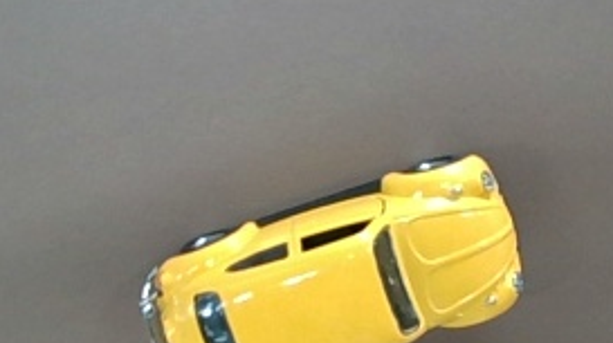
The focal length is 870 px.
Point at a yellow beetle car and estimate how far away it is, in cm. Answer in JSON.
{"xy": [322, 288], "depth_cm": 23.1}
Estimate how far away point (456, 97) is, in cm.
25.5
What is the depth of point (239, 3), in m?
0.25
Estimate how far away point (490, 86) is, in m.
0.26
